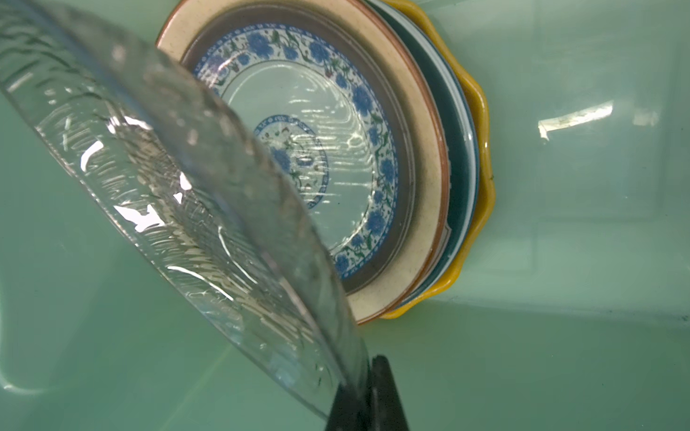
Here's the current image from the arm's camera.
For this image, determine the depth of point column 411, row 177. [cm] 13.2 centimeters
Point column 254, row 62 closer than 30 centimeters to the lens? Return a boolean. true
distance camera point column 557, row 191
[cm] 16.8 centimeters
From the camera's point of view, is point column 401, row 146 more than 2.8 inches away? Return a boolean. true
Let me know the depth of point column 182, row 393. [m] 0.190 meters
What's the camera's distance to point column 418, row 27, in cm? 12.2 centimeters
